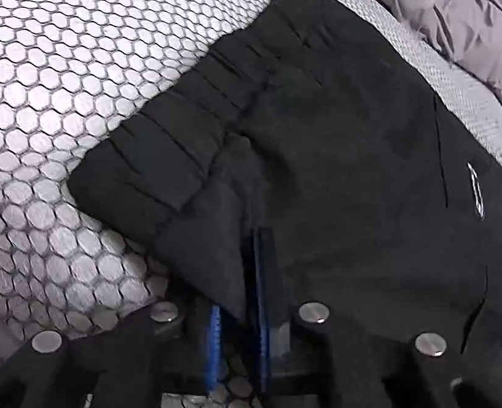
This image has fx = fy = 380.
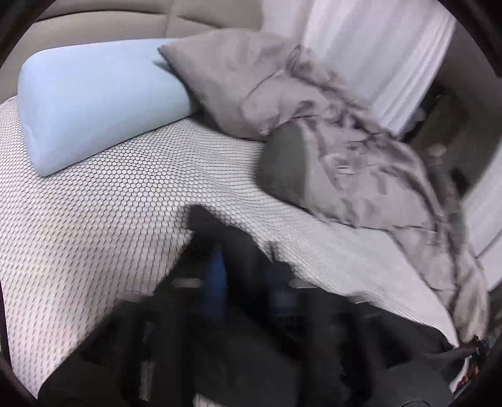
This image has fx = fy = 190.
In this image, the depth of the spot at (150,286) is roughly 21.3 cm.
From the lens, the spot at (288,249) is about 34.5 cm away.
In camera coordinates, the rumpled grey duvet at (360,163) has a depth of 47.7 cm.
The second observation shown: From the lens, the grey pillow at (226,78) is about 44.8 cm away.
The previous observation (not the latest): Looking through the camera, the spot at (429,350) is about 7.5 cm away.
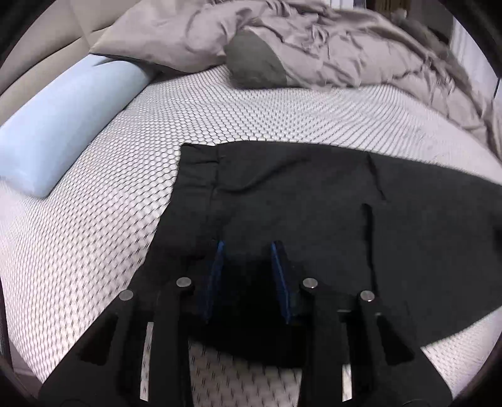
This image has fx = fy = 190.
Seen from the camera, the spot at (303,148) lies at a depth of 21.6 cm.
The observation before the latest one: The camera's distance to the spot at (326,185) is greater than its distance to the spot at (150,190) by 11.5 cm.
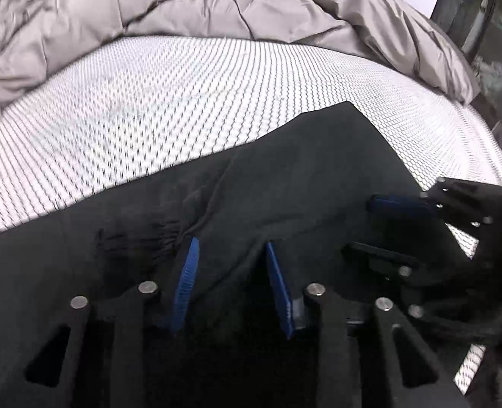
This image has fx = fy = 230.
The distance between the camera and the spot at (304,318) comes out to 7.0 cm.
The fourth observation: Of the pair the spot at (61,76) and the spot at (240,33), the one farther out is the spot at (240,33).
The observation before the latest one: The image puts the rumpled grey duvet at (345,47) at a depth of 34.6 cm.
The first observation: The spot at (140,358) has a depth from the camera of 7.3 cm.
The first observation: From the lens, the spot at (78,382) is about 7.1 cm away.
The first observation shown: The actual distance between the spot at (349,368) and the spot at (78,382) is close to 5.7 cm.
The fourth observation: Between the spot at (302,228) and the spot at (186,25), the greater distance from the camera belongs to the spot at (186,25).
